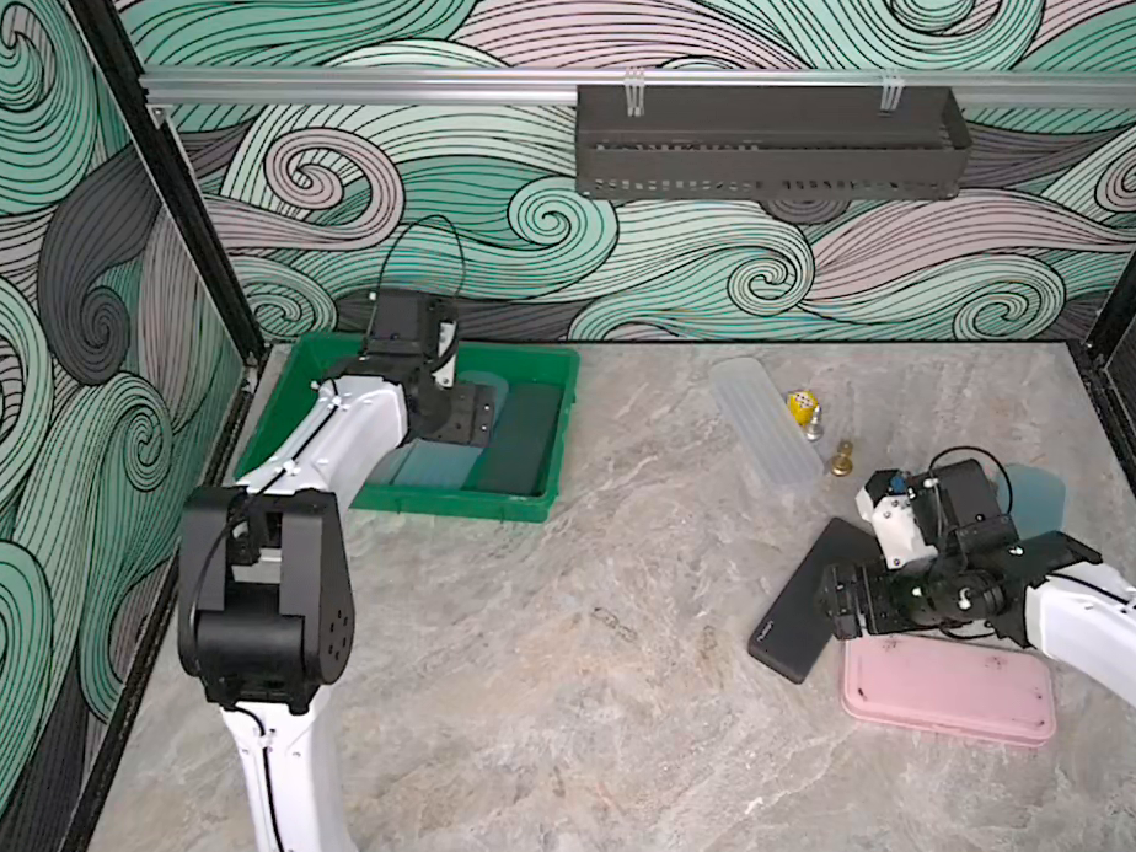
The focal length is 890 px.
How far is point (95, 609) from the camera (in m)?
0.926
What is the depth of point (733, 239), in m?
1.149
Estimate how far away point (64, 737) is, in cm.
87.6
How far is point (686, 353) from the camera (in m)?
1.235
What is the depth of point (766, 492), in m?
1.077
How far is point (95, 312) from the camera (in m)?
0.927
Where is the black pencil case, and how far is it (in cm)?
(814, 605), 87.1 cm
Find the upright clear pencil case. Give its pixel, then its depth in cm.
(762, 418), 113.6 cm
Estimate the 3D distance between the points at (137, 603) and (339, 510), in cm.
59.9
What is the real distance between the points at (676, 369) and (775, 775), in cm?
54.7
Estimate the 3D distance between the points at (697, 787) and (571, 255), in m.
0.667
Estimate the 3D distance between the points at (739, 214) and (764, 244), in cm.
5.3
